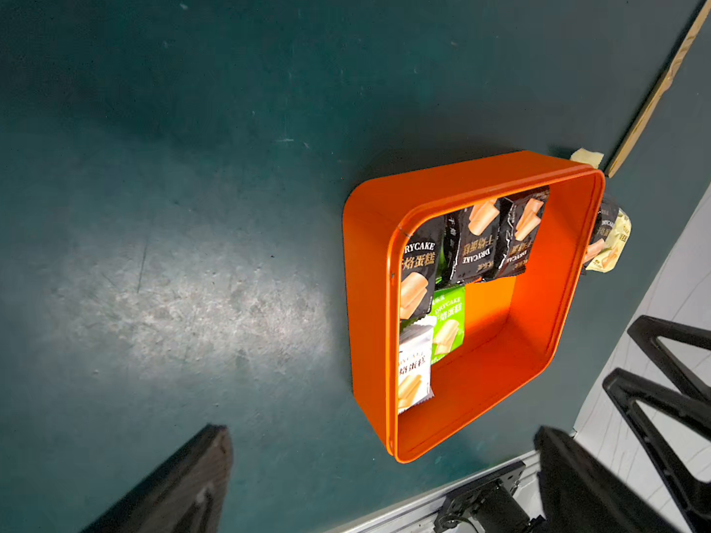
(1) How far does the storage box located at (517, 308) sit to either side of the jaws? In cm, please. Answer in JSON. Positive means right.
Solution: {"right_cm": 13.1}
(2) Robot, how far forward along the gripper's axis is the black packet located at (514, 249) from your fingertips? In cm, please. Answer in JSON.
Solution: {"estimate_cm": 16.4}
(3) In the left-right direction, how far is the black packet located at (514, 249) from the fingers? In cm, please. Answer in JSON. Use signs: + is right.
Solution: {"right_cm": 9.7}
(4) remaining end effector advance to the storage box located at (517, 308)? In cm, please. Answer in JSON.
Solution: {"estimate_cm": 21.0}
